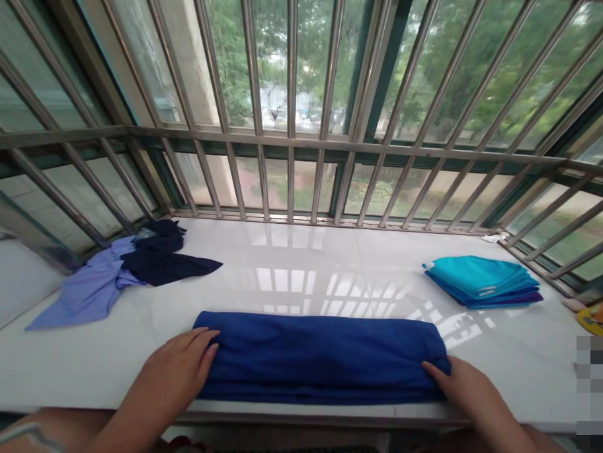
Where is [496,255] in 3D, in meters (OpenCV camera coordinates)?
(0.786, 0.157, 0.765)

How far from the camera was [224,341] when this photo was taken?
0.452 m

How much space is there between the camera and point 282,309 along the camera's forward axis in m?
1.697

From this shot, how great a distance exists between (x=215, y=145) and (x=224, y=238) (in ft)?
1.747

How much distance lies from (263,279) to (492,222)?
1.283 m

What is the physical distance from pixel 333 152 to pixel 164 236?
0.701 m

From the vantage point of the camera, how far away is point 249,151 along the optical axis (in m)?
0.730

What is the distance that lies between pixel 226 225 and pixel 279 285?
72.1 cm

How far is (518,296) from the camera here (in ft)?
1.733

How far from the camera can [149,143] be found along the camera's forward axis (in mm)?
738

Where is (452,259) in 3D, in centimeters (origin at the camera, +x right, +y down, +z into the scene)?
(49.4, 14.4, 63.6)

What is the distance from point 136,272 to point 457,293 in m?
0.911

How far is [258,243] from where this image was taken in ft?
3.383

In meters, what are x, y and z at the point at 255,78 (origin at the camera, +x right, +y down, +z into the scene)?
(-0.117, -0.502, 0.517)

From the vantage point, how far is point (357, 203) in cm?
551.7

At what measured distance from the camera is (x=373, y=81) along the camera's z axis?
509 mm

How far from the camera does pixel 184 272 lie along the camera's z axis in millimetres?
647
